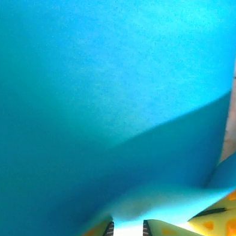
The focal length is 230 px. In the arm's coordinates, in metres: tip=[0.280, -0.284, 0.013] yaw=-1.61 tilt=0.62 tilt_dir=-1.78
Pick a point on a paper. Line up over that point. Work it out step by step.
Paper: at (81, 108)
Going straight down, the gripper lands at: (120, 222)
Gap right in the picture: about -0.012 m
Gap up in the picture: about 0.055 m
Picture right, in the arm's axes = (cos(yaw), sin(yaw)) = (cos(-1.61), sin(-1.61)) = (-0.039, -0.999)
Picture up, in the arm's axes = (-sin(yaw), cos(yaw)) = (0.999, -0.039)
Move = gap right * picture right + gap up * picture up = -0.012 * (-0.039, -0.999) + 0.055 * (0.999, -0.039) = (0.055, 0.010) m
Target = tip + move = (0.280, -0.284) + (0.055, 0.010) = (0.335, -0.274) m
Length of the move = sqrt(0.055^2 + 0.010^2) = 0.056 m
Lined up to begin with (within 0.02 m)? 0.056 >= 0.02, so no
